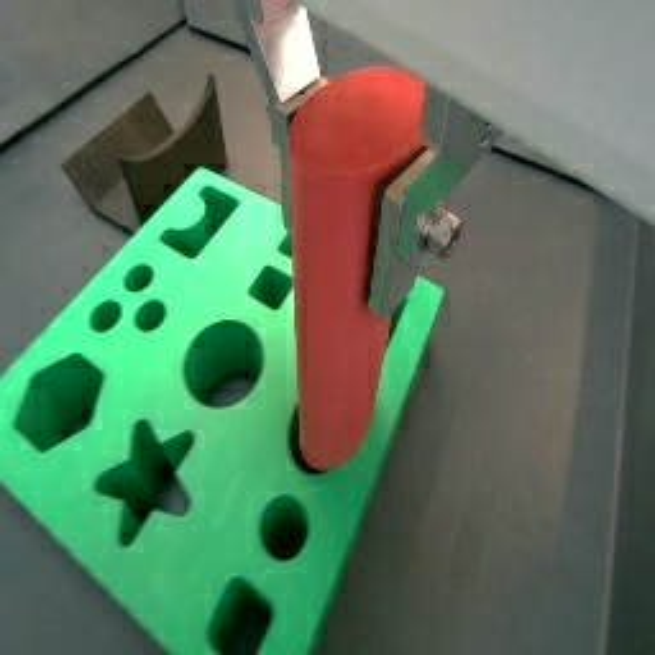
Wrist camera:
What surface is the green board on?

It is on a plain grey surface.

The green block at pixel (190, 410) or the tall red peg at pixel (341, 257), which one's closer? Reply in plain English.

Of the tall red peg at pixel (341, 257) and the green block at pixel (190, 410), the camera is closer to the tall red peg.

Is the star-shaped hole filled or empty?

It is empty

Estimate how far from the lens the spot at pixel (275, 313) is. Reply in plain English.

The depth at the spot at pixel (275, 313) is 28.2 cm.

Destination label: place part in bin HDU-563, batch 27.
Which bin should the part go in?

Bin HDU-563

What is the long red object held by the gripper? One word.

Peg

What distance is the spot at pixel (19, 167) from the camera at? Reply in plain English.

Relative to the camera, the spot at pixel (19, 167) sits at a depth of 44.1 cm.

